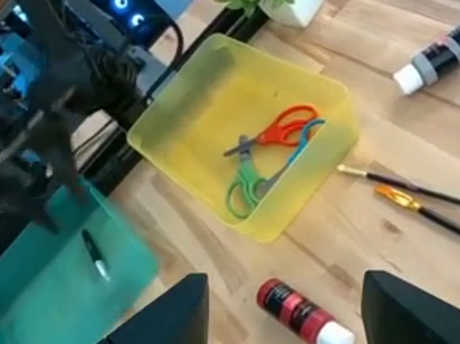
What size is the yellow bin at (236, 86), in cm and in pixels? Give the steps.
Real size ≈ 20.2 cm
Edge pixels: (194, 195), (299, 67)
Size in the image = √((299 − 194)² + (195 − 67)²) = 166 px
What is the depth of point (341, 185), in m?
0.539
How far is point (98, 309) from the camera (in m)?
0.621
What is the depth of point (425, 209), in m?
0.472
